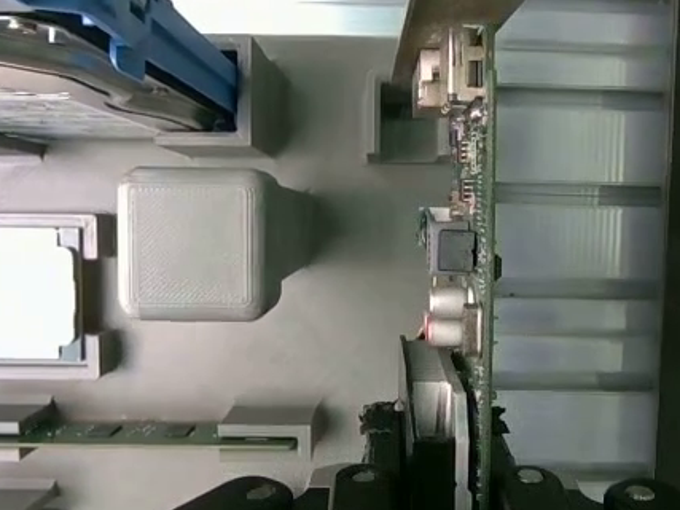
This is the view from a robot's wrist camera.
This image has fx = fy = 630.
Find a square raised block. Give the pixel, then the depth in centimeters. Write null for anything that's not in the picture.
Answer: <196, 243>, 11.8 cm
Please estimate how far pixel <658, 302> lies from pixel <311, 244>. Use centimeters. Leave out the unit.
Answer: 14.3
